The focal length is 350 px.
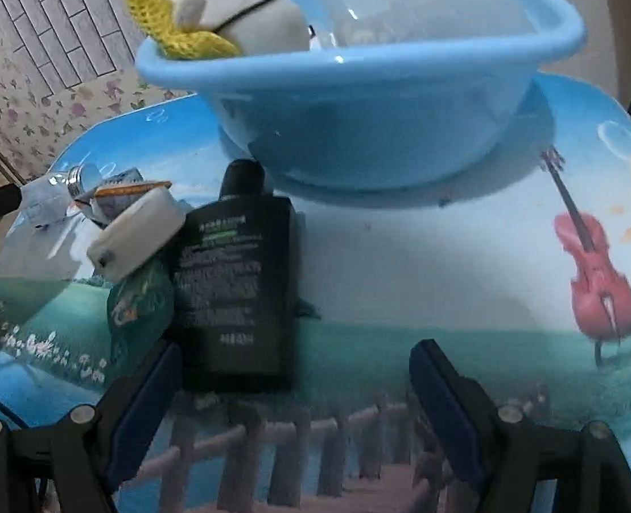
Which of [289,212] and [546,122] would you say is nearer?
[289,212]

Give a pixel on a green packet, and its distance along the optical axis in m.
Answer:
(141, 303), 0.130 m

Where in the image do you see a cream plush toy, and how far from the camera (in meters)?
(243, 12), 0.111 meters

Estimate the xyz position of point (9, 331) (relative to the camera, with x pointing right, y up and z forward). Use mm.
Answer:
(-219, -56, 175)

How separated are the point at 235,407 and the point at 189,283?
0.180 ft

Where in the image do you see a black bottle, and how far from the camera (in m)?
(238, 280), 0.136 m

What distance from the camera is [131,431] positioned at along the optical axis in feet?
0.231

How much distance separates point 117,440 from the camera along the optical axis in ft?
0.207

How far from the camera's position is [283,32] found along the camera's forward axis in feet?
0.410

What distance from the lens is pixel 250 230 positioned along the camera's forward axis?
0.149m

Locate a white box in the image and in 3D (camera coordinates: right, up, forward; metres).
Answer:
(135, 234), at (-0.077, 0.009, 0.136)

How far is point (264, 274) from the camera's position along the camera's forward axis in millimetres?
136

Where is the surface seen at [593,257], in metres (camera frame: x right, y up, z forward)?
(0.140, -0.002, 0.135)

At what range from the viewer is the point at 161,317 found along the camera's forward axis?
0.411ft

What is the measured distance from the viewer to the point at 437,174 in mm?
161

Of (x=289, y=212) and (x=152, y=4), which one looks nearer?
(x=152, y=4)

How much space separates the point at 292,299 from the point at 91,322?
12.2 cm

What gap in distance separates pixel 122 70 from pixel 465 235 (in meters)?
0.957

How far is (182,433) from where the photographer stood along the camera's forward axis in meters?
0.125

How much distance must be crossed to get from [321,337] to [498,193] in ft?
0.394

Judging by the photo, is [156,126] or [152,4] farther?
[156,126]

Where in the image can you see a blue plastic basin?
[357, 92]

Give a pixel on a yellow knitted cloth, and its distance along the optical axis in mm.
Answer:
[169,18], 99 mm
